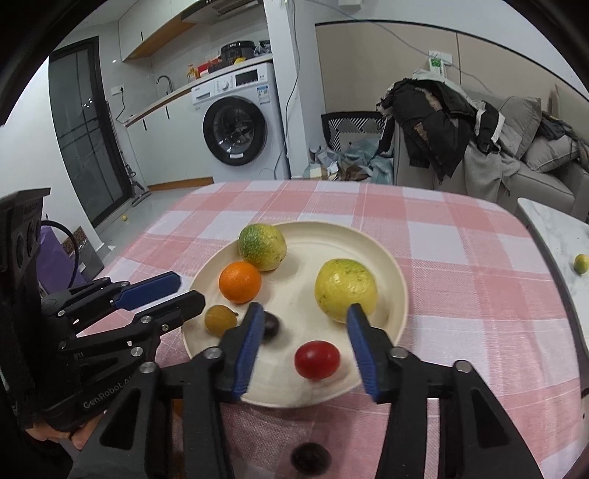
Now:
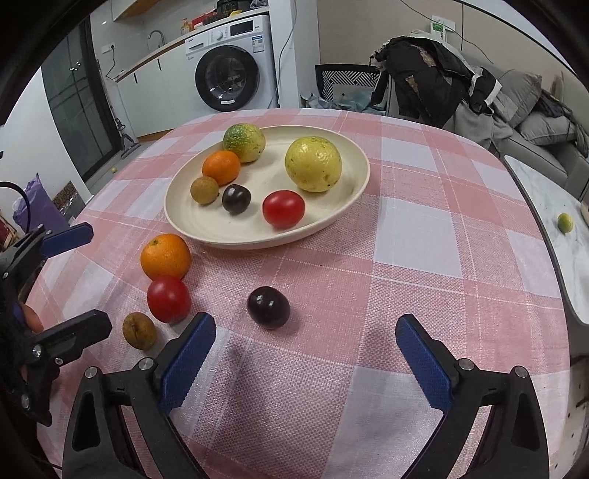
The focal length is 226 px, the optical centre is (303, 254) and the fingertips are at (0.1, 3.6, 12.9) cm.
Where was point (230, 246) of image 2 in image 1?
[266, 405]
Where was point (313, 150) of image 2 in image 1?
[348, 285]
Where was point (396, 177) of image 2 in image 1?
[428, 283]
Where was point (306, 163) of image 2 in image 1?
[340, 303]
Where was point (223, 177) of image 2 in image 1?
[244, 296]
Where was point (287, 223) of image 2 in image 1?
[324, 376]
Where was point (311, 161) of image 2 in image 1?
[346, 299]
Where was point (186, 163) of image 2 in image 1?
[200, 270]
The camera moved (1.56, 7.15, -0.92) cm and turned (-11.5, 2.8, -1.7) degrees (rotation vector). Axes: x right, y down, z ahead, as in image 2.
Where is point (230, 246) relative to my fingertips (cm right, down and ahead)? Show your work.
In image 1: (266, 405)
Lens distortion: too large to triangulate
Estimated depth ≈ 13.6 cm
Right of the camera = (x − centre x) × depth ÷ focal length = (230 − 303) × 13.6 ÷ 226 = -4.4 cm
Down from the camera = (y − centre y) × depth ÷ focal length = (246 − 254) × 13.6 ÷ 226 = -0.5 cm
Offset = (right, down, depth) − fingertips = (-4.4, -0.5, 13.6) − (0.1, 3.6, 12.9) = (-4.5, -4.1, 0.7) cm
If I closed now, would that point be between the fingertips? no
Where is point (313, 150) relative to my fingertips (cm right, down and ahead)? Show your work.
In image 1: (348, 285)
Lens distortion: too large to triangulate
Estimated depth ≈ 15.8 cm
Right of the camera ≈ 0.8 cm
Down from the camera ≈ -7.8 cm
Offset = (right, down, depth) − fingertips = (0.8, -7.8, 15.8) − (0.1, 3.6, 12.9) = (0.7, -11.4, 2.9) cm
If I closed now, would that point be between the fingertips? no
